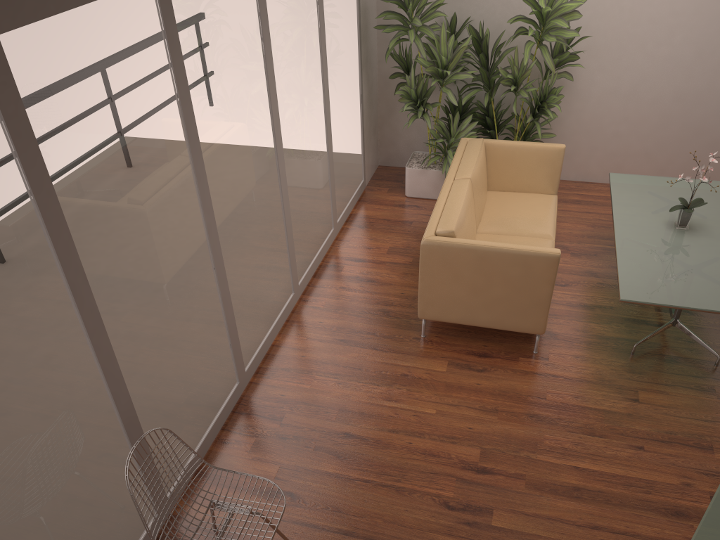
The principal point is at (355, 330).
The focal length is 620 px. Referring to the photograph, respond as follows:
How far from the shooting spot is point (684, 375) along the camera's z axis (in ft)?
13.2

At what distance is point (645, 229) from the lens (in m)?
4.42

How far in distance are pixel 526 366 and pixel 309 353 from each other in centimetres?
149

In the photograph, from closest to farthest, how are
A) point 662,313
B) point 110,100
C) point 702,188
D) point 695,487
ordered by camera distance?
point 110,100
point 695,487
point 662,313
point 702,188

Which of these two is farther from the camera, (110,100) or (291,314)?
(291,314)

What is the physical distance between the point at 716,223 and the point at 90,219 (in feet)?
13.7

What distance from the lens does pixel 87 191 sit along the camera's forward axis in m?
2.36

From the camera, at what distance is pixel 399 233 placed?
5.63 meters

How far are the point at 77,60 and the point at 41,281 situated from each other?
31.5 inches

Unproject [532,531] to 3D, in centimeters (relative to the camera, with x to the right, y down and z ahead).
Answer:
(91, 103, 318)

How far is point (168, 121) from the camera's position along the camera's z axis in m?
2.81

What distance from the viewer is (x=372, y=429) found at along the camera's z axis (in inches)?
148

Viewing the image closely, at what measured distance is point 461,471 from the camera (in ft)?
11.5

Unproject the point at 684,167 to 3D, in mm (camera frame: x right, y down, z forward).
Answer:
(3170, -1566, 5978)

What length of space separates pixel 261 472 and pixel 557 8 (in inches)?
162

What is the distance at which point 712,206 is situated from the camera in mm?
4650

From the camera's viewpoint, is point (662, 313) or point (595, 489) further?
point (662, 313)

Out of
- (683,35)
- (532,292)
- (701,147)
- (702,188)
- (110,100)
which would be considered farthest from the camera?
(701,147)

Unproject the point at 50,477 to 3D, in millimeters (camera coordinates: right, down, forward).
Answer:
(-1171, 567, 2385)

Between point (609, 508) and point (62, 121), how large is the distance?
3098 millimetres

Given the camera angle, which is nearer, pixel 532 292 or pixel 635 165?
pixel 532 292

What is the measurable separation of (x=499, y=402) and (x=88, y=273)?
8.34ft

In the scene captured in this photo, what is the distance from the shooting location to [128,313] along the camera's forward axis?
8.93 feet
